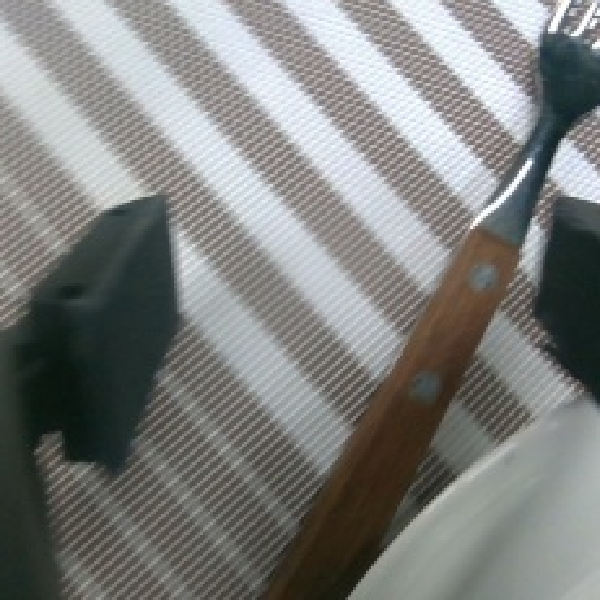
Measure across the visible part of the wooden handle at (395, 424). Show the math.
Physical size: about 1.5 cm
Endpoints: (368, 409), (430, 443)
Apparent size = sqrt((430 - 368)^2 + (443 - 409)^2) = 71 px
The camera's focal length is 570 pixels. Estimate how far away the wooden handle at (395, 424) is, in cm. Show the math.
Distance = focal length * physical size / apparent size = 570 * 1.5 / 71 = 12.0 cm
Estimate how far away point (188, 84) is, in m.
0.135
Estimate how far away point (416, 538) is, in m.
0.114
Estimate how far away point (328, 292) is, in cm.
12.9
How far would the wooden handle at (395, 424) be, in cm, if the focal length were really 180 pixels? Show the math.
Distance = focal length * physical size / apparent size = 180 * 1.5 / 71 = 3.8 cm
